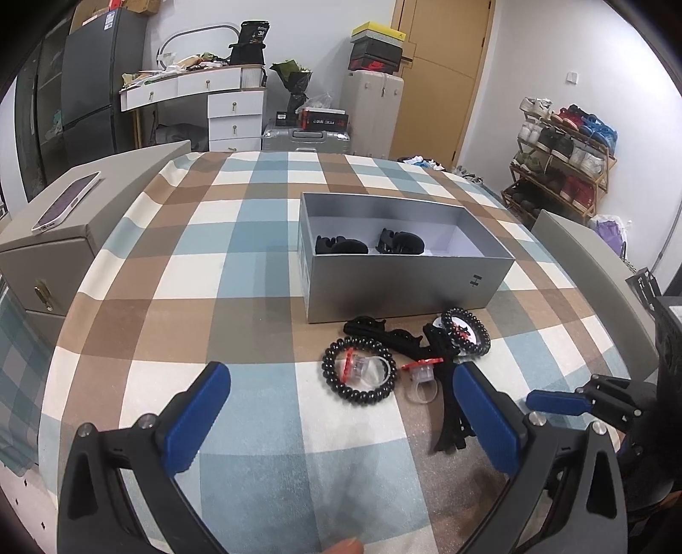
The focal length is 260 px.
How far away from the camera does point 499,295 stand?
0.264m

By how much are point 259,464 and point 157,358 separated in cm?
10.6

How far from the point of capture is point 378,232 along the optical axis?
266 mm

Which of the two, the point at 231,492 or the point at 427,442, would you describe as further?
the point at 427,442

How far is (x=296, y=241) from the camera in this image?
277 mm

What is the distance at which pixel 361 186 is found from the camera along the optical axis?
1.372ft

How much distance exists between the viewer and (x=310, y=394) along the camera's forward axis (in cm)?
15.9

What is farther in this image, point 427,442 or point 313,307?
point 313,307

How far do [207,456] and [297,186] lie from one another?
1.238 feet

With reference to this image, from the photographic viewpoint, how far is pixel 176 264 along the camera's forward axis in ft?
0.738

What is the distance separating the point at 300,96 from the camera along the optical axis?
1.415 metres

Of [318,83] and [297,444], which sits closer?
[297,444]

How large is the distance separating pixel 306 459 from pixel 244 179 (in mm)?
410

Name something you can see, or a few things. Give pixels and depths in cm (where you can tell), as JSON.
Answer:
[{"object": "grey open box", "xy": [396, 285], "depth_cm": 18.9}, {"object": "phone", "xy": [65, 200]}, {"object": "grey cabinet", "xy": [51, 256]}, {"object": "grey panel", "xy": [596, 264]}, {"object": "black bead bracelet", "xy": [328, 366]}]

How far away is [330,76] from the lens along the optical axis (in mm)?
1463

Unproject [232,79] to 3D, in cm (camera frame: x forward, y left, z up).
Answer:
(101.8, 61.5, 118.7)

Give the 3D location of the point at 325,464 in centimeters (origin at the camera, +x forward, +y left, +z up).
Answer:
(12.8, 0.9, -10.0)

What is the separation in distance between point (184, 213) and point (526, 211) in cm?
174.4
